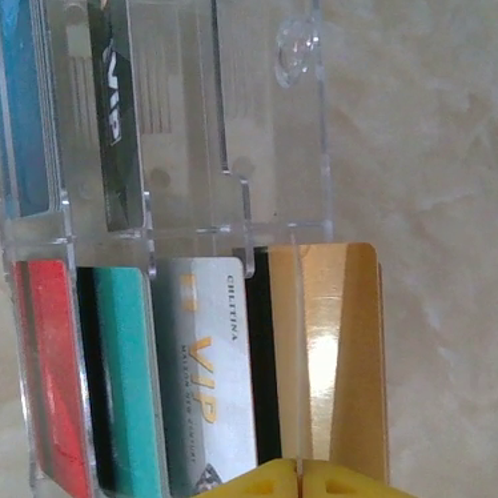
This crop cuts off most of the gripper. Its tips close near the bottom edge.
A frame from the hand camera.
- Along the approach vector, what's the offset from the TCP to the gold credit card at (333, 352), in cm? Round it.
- 5 cm.
